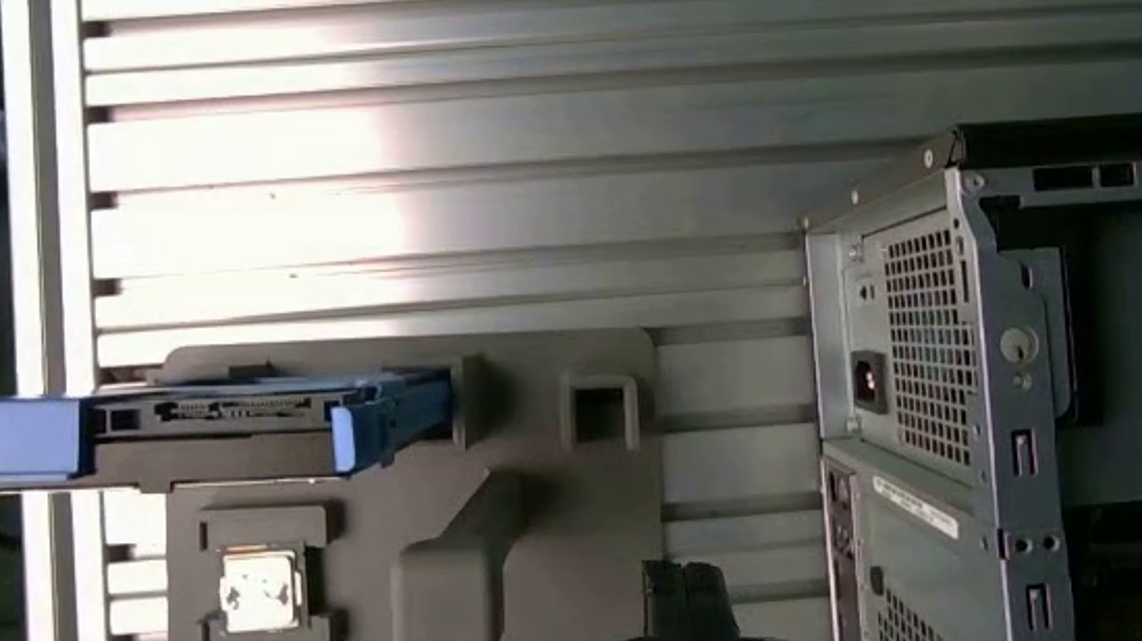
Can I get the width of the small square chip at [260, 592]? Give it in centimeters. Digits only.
3.5
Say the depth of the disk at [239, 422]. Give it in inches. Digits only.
8.5
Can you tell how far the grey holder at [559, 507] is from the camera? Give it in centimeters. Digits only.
36.5
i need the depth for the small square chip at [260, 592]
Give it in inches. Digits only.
13.6
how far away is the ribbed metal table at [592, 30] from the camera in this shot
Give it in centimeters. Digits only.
37.9
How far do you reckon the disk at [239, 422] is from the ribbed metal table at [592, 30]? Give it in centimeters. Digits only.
24.1
